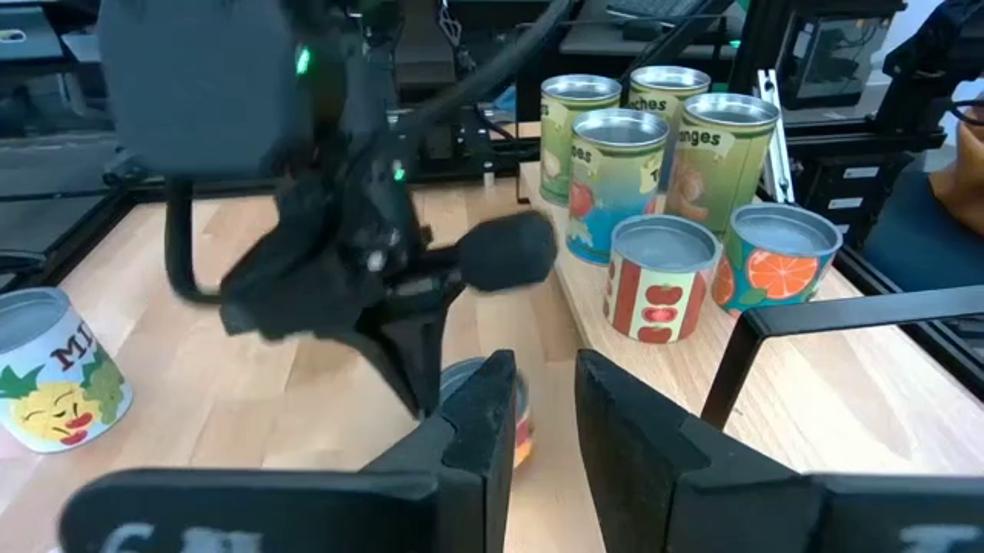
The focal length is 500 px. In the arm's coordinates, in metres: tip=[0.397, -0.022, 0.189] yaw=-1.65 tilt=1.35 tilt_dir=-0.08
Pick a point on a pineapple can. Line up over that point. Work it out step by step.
Pineapple can: at (66, 392)
Spot straight below the gripper: below the picture
Offset right in the picture ≈ -0.272 m
Offset up in the picture ≈ 0.132 m
Picture right, in the arm's axes = (cos(yaw), sin(yaw)) = (cos(-1.65), sin(-1.65)) = (-0.079, -0.997)
Picture up, in the arm's axes = (-sin(yaw), cos(yaw)) = (0.997, -0.079)
Move = offset right × picture right + offset up × picture up = -0.272 × (-0.079, -0.997) + 0.132 × (0.997, -0.079) = (0.153, 0.261) m
Target = tip + move = (0.397, -0.022) + (0.153, 0.261) = (0.550, 0.239) m
Length of the move = √(0.153² + 0.261²) = 0.303 m
Lined up before moving (within 0.02 m)? 0.303 ≥ 0.02, so no
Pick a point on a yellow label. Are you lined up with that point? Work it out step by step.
Yellow label: at (698, 137)
Spot straight below the gripper: below the picture
Offset right in the picture ≈ 0.136 m
Offset up in the picture ≈ 0.280 m
Picture right, in the arm's axes = (cos(yaw), sin(yaw)) = (cos(-1.65), sin(-1.65)) = (-0.079, -0.997)
Picture up, in the arm's axes = (-sin(yaw), cos(yaw)) = (0.997, -0.079)
Move = offset right × picture right + offset up × picture up = 0.136 × (-0.079, -0.997) + 0.280 × (0.997, -0.079) = (0.268, -0.158) m
Target = tip + move = (0.397, -0.022) + (0.268, -0.158) = (0.665, -0.180) m
Length of the move = √(0.268² + (-0.158)²) = 0.311 m
Lined up (within 0.02 m)? 0.311 ≥ 0.02, so no
